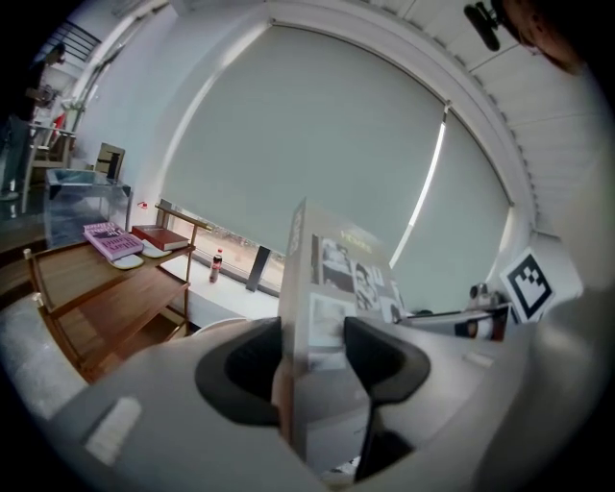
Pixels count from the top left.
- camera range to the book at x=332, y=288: 111 millimeters
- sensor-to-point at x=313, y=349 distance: 86 millimeters
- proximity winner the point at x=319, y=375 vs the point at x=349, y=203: the point at x=319, y=375
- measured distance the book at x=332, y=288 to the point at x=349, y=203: 819 millimeters
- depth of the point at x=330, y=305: 105 millimeters
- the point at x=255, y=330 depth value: 71 millimeters
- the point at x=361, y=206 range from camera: 855 millimeters
